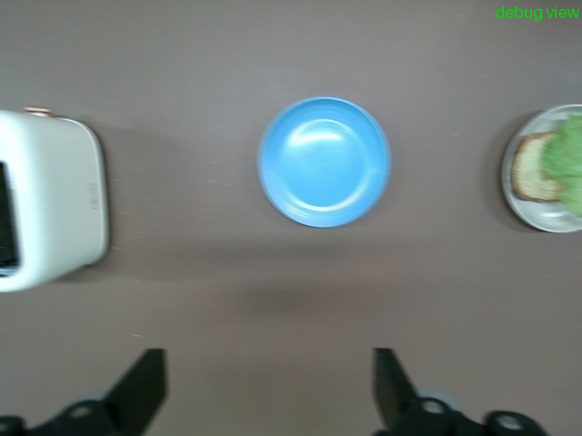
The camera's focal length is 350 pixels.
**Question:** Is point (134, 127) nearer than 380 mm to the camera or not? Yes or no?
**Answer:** No

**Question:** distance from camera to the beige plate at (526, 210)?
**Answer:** Its depth is about 569 mm.

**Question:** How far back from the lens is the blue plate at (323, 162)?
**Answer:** The depth is 561 mm.

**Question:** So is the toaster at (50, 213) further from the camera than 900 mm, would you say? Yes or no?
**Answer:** No

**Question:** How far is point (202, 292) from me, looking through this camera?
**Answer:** Looks like 604 mm.

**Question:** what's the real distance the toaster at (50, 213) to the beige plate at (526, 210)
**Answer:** Estimated: 697 mm.

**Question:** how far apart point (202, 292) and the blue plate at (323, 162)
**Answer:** It comes to 301 mm.

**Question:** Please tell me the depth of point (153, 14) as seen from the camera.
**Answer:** Close to 530 mm.

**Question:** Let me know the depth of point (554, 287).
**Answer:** I'd estimate 604 mm.

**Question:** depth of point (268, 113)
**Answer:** Its depth is about 555 mm.

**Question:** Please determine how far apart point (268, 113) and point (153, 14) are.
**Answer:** Straight line: 227 mm.

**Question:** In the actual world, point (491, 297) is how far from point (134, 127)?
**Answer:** I'd say 662 mm.

